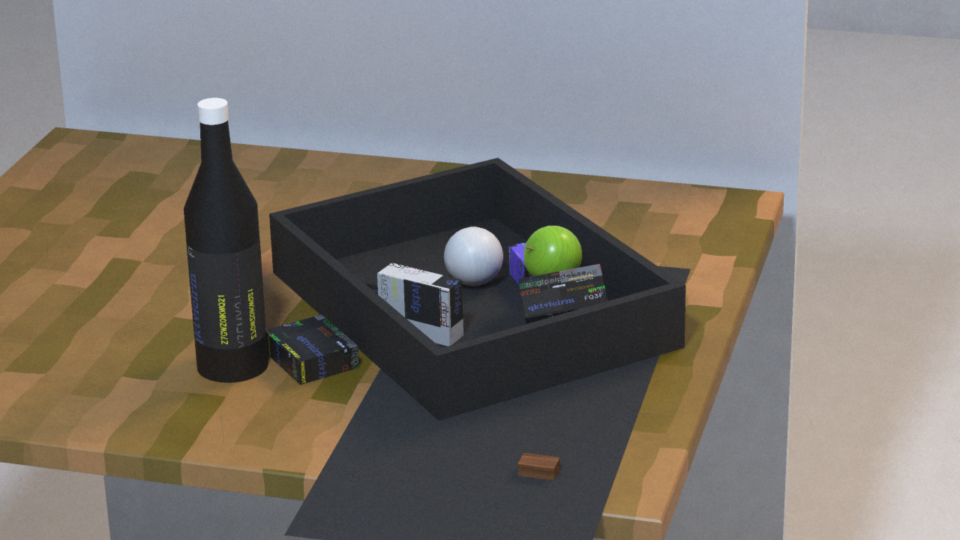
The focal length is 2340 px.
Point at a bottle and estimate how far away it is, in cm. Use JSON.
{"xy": [224, 259], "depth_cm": 239.5}
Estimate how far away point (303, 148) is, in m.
3.079
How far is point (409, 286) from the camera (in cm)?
250.8
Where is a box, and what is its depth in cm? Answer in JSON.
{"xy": [424, 301], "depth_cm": 250.5}
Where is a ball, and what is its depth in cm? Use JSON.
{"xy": [473, 256], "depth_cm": 260.3}
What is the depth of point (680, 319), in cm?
248.8
